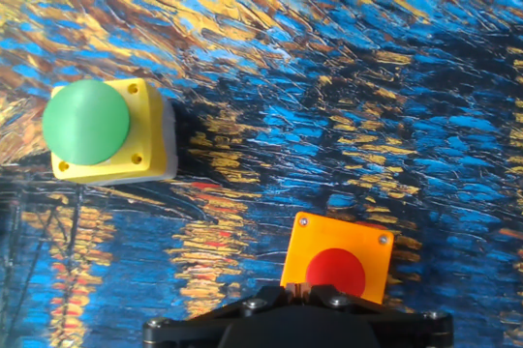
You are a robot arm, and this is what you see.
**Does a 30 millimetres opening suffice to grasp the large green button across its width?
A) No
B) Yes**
A

